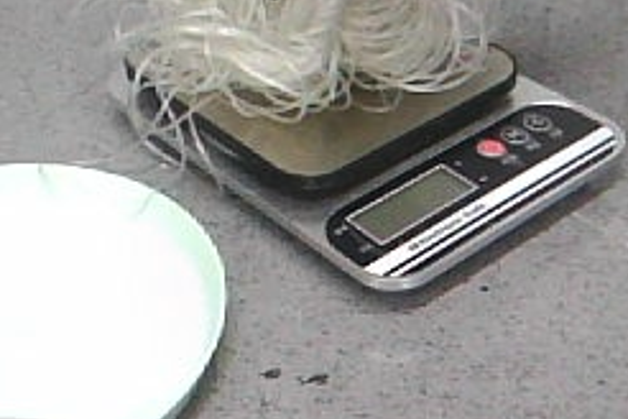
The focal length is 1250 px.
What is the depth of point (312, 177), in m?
0.49
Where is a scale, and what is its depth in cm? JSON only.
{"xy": [396, 192], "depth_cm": 50.2}
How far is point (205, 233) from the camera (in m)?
0.52
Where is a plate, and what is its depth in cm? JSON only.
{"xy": [52, 295], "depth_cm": 48.6}
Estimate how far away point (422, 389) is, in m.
0.45
